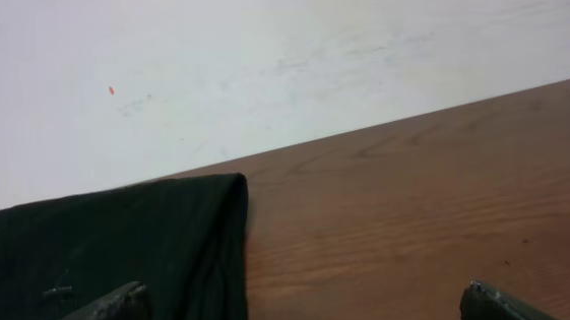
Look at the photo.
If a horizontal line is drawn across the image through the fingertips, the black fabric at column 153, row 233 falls above it.
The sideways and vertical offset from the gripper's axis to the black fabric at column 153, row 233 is 14.2 centimeters left and 10.3 centimeters down.
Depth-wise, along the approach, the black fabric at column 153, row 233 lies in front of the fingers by 18.1 centimeters.
